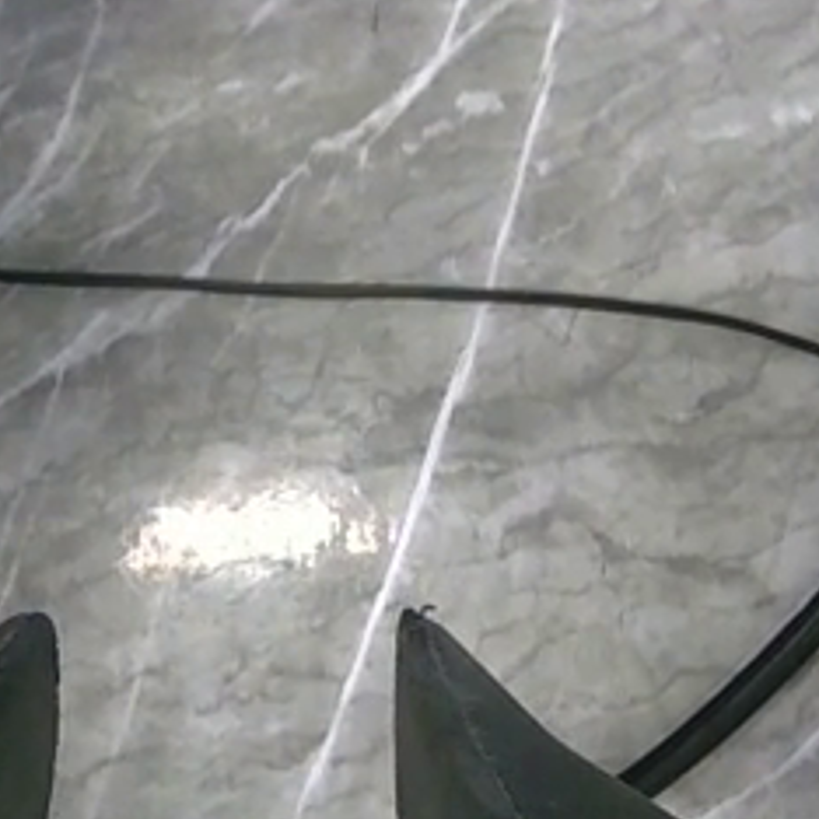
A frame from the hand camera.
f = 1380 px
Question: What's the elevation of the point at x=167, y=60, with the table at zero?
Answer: Its height is 0 mm.

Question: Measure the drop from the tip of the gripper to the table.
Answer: The tips are 119 mm up.

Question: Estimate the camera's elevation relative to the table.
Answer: It's 262 mm up.

